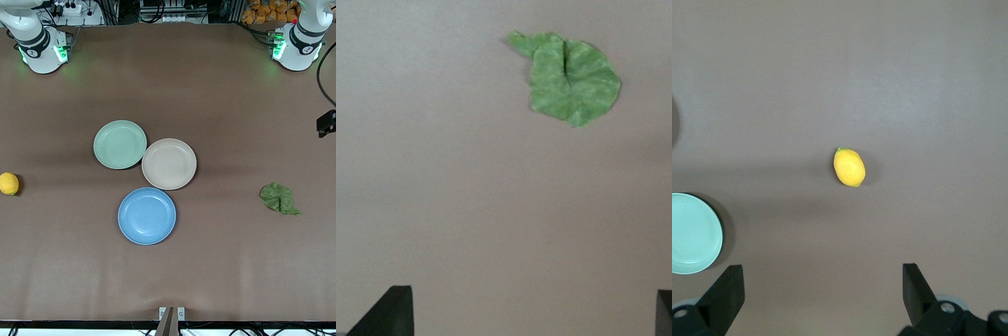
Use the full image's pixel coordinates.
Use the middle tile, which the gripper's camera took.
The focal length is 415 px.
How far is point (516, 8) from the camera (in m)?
0.49
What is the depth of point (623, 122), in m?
0.53
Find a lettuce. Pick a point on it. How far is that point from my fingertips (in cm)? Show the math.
Where the fingertips would meet: at (535, 310), depth ≈ 16.4 cm
Lettuce: at (568, 78), depth ≈ 51.0 cm
Forward = object depth − fingertip depth = 51.0 − 16.4 = 34.6 cm
Right of the fingertips ≈ 2.0 cm
Down from the fingertips ≈ -15.5 cm
Total distance = √(forward² + right² + down²) = √(34.6² + 2.0² + (-15.5)²) = 38.0 cm
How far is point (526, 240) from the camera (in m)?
0.57
